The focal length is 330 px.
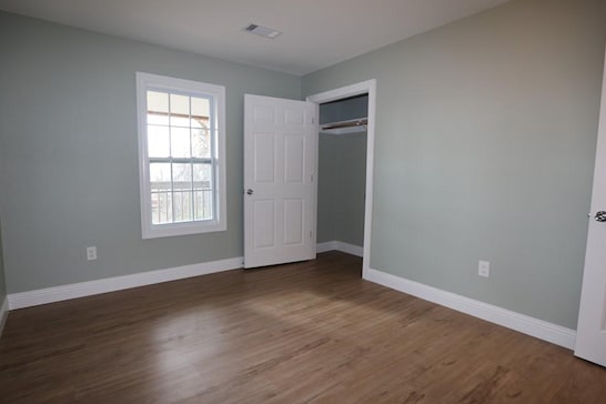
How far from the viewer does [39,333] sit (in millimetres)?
2340

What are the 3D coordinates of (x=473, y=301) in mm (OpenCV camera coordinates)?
(1440, 844, 2904)

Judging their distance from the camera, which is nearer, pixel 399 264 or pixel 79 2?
pixel 79 2

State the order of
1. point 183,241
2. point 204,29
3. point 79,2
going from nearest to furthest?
point 79,2
point 204,29
point 183,241

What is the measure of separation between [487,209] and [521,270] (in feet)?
1.68

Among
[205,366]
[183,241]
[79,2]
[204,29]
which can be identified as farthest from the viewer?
[183,241]

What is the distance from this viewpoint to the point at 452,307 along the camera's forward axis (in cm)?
303

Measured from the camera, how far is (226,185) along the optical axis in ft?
12.9

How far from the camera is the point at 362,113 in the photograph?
4851 millimetres

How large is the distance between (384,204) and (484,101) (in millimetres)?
1311

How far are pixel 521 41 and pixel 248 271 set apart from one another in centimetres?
337

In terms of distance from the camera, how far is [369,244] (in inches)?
147

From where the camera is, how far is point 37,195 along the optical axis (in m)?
2.76

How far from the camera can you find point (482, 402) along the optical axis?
1820mm

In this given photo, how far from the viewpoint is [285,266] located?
4187 millimetres

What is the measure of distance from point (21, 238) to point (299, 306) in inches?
98.1

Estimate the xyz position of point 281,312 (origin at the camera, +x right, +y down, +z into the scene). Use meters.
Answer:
(-0.19, 0.95, 2.84)

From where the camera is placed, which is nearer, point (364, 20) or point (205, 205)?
point (364, 20)

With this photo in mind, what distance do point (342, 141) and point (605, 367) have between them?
3.67 m

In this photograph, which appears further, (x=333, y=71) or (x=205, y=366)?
(x=333, y=71)

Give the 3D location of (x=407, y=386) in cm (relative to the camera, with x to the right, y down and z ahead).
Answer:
(59, 105, 192)

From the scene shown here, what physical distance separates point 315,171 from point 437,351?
2653 mm

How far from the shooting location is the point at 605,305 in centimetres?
217
